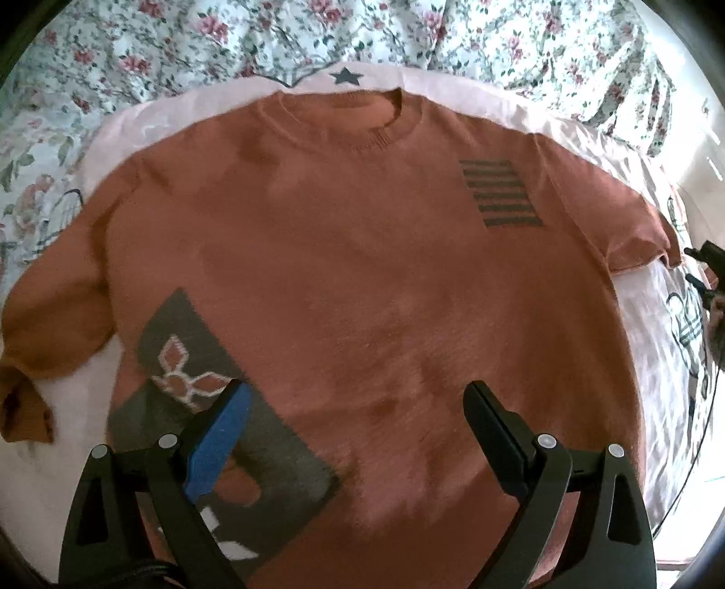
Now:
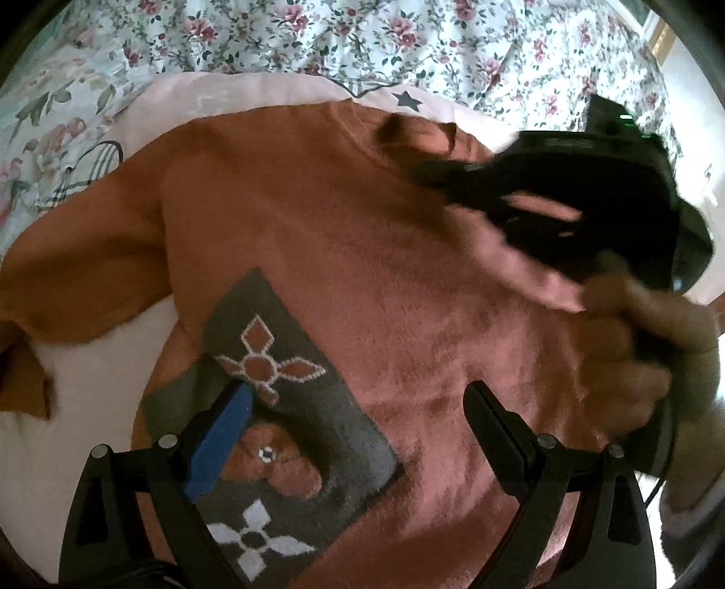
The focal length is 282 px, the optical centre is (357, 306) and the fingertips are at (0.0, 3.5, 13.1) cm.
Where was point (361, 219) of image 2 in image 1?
[293, 216]
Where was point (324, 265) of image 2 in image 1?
[250, 273]
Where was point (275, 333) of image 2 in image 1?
[191, 350]
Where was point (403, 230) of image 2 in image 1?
[341, 219]
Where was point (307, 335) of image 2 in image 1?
[224, 348]
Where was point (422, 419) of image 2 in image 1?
[362, 426]
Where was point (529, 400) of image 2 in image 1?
[512, 392]
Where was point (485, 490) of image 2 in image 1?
[456, 500]
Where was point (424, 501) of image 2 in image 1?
[371, 516]
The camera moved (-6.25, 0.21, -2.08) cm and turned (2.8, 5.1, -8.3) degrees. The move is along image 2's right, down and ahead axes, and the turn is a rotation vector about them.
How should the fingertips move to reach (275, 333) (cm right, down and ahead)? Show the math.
Match in image 1: (191, 350)
Lens distortion: too large to triangulate
Depth ≈ 15.2 cm
Right of the camera ≈ -4.6 cm
Down from the camera ≈ 1.5 cm
Offset = (right, down, depth) - fingertips = (-4.6, 1.5, 15.2) - (0.0, 3.5, 13.1) = (-4.6, -2.0, 2.1) cm
Would closing now pinch that exact spot? no
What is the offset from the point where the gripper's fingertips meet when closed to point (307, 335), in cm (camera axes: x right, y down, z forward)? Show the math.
Match in image 1: (224, 348)
Lens distortion: too large to triangulate
Depth ≈ 15.9 cm
Right of the camera = (x - centre x) · depth / focal length = (307 - 357) · 15.9 / 282 = -2.8 cm
Down from the camera = (y - centre y) · depth / focal length = (335 - 306) · 15.9 / 282 = 1.6 cm
Offset = (right, down, depth) - fingertips = (-2.8, 1.6, 15.9) - (0.0, 3.5, 13.1) = (-2.8, -1.9, 2.8) cm
Would closing now pinch that exact spot? no
